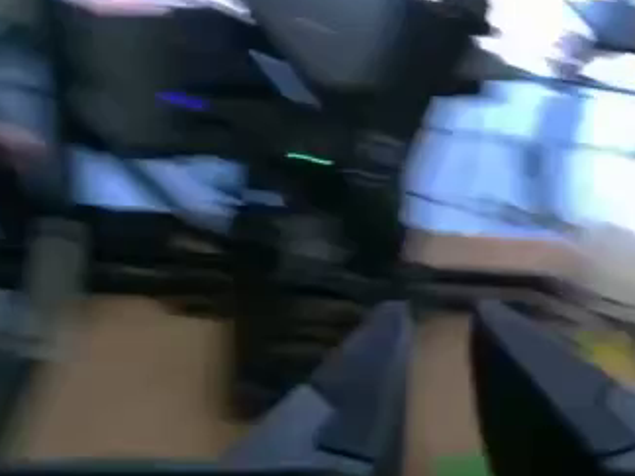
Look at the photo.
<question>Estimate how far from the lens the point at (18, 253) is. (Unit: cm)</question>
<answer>81.8 centimetres</answer>
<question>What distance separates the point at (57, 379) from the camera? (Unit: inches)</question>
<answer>27.5 inches</answer>
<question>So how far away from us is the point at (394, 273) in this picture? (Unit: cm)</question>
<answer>75.1 centimetres</answer>
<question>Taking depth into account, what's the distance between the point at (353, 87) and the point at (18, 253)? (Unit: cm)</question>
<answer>46.7 centimetres</answer>
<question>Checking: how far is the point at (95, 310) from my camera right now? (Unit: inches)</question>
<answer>31.0 inches</answer>
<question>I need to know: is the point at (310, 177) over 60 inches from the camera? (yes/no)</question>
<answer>no</answer>
